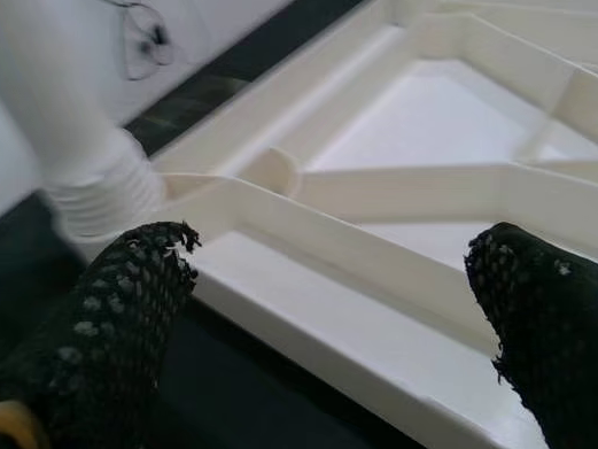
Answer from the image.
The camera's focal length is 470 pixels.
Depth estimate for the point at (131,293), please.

Approx. 7.3 cm.

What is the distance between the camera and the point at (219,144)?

Approx. 27.9 cm.

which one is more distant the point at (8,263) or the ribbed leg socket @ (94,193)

The point at (8,263).

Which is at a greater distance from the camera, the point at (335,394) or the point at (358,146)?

The point at (358,146).

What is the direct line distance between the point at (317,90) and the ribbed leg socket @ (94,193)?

Approx. 18.5 cm.

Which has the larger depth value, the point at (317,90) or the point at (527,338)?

The point at (317,90).

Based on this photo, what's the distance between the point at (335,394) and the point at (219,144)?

Approx. 15.9 cm.

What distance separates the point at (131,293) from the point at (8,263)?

Approx. 25.6 cm.

